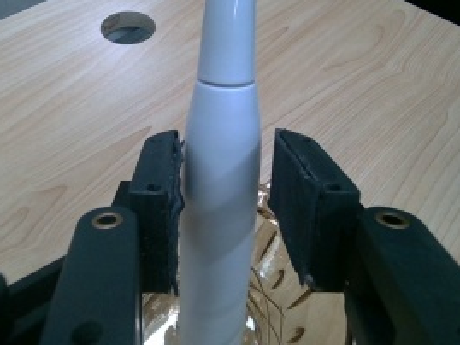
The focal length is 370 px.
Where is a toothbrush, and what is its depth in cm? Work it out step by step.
Location: (224, 125)
Opposite edges: (187, 138), (259, 142)
Apparent size = sqrt((259 - 187)^2 + (142 - 138)^2) = 72 px
Real size: about 1.8 cm
Depth = focal length * real size / apparent size = 370 * 1.8 / 72 = 9.2 cm
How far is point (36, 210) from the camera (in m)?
0.224
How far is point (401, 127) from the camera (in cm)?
28.0
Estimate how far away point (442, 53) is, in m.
0.337
